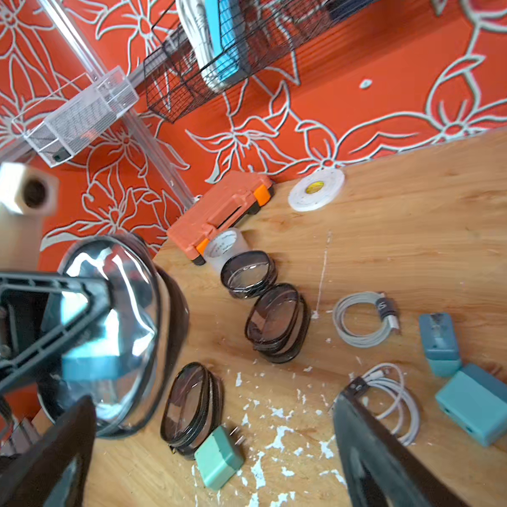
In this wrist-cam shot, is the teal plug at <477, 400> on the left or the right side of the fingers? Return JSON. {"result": "right"}
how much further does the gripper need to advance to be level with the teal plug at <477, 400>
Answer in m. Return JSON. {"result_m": 0.096}
